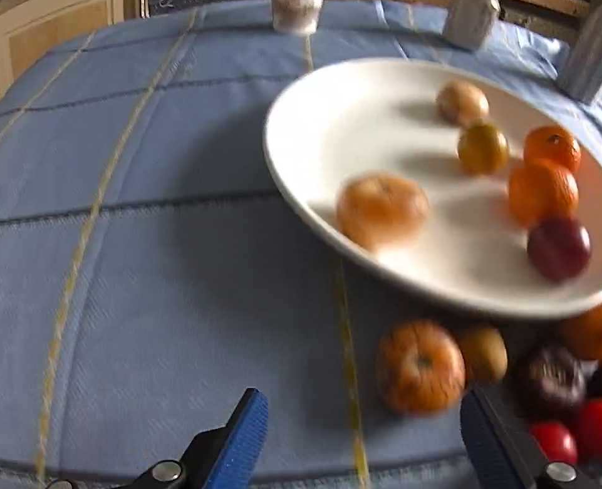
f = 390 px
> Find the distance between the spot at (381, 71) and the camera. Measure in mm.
The depth is 298 millimetres.
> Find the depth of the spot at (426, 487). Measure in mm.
It's about 134 millimetres away.
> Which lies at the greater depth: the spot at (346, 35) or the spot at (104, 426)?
The spot at (346, 35) is further away.
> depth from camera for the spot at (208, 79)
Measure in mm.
Its depth is about 344 millimetres.
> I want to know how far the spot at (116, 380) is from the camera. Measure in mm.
Roughly 164 millimetres from the viewpoint.
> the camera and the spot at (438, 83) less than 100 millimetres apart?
No.
